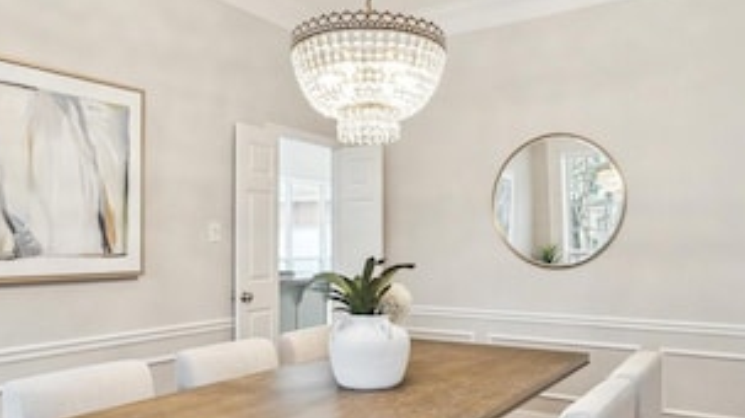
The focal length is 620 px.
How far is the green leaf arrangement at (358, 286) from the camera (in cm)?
215.6
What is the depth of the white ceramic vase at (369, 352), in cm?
212.7
